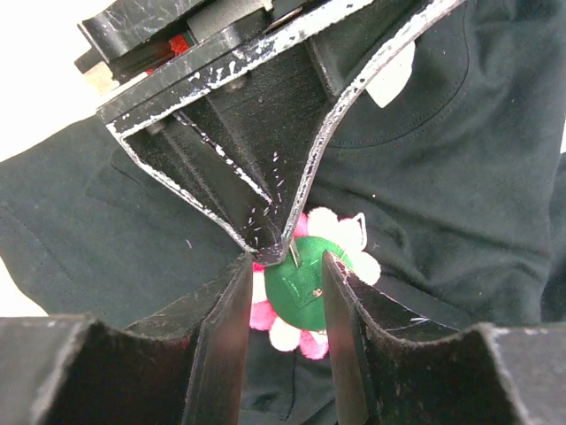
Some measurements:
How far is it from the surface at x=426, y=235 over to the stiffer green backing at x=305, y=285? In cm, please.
6.6
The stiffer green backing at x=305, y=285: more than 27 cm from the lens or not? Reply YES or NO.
NO.
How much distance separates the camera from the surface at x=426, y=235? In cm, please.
17.1
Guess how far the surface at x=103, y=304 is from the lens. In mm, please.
183
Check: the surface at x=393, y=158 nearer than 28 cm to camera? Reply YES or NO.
YES.
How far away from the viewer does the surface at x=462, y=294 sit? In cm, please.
16.9
